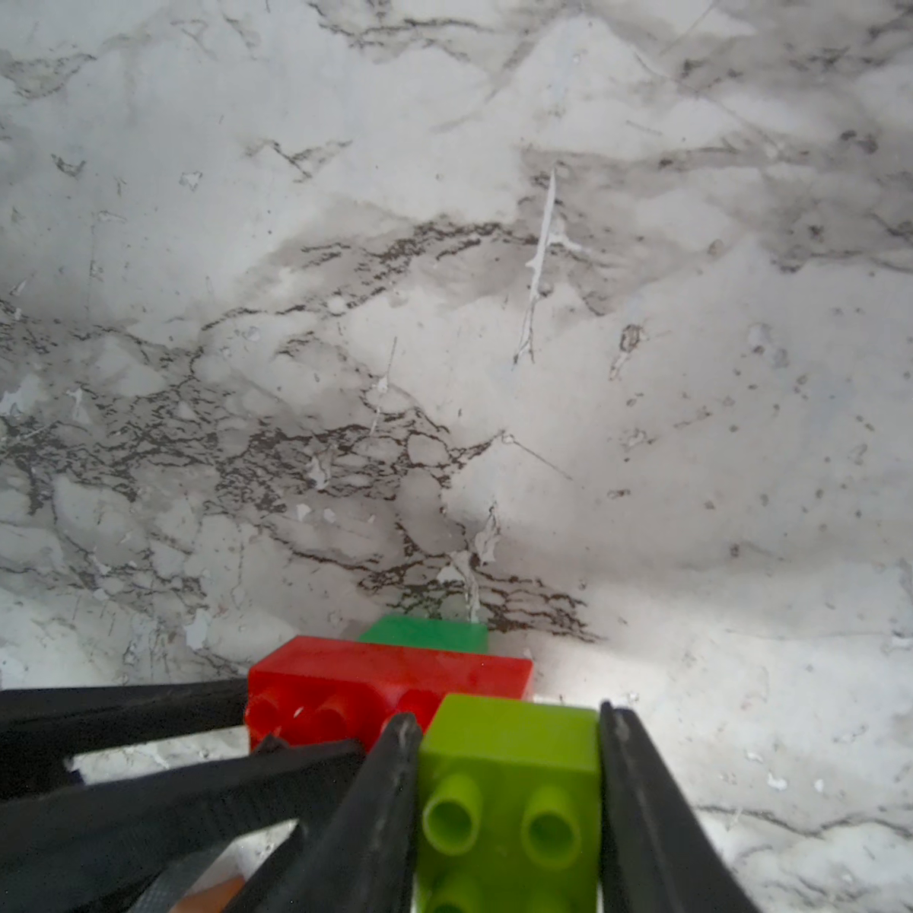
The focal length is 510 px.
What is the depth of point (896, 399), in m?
0.121
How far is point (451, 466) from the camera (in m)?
0.145
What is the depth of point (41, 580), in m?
0.179
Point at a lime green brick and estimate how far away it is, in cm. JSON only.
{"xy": [507, 755], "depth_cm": 7.7}
